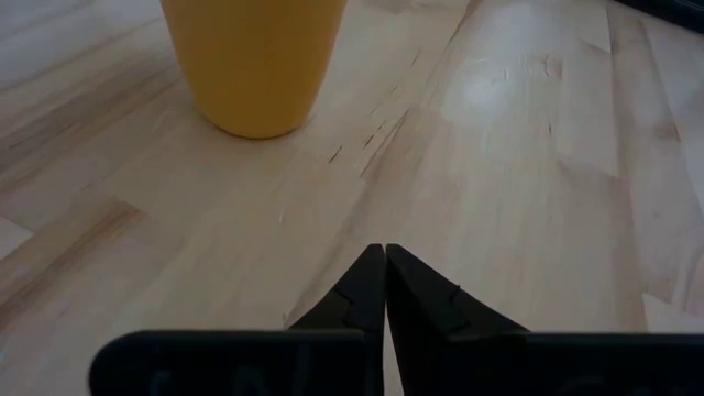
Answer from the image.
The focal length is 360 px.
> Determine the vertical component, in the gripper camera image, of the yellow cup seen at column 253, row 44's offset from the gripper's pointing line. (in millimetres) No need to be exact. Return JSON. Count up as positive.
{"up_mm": 65}
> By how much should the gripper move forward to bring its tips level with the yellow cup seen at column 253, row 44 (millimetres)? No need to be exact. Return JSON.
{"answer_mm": 45}
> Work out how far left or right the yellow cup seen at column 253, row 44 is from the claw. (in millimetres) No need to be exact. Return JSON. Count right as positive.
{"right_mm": -47}
